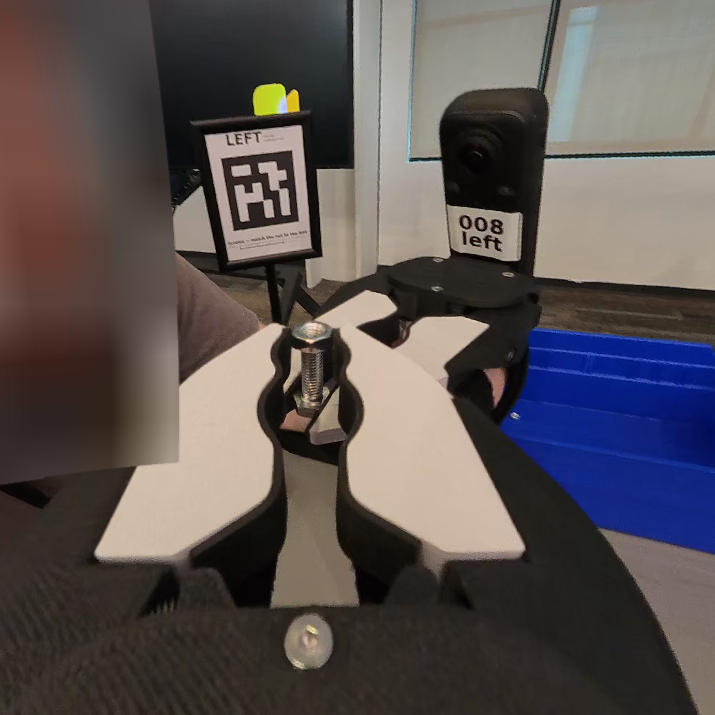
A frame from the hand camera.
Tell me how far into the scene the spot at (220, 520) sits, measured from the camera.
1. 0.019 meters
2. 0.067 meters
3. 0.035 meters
2
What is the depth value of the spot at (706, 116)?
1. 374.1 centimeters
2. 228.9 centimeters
2
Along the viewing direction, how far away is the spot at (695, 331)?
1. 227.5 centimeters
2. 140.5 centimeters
1
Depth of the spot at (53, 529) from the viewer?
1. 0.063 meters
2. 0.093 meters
1
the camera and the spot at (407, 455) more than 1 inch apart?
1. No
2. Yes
2
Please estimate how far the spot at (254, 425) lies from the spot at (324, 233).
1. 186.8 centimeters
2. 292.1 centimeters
2
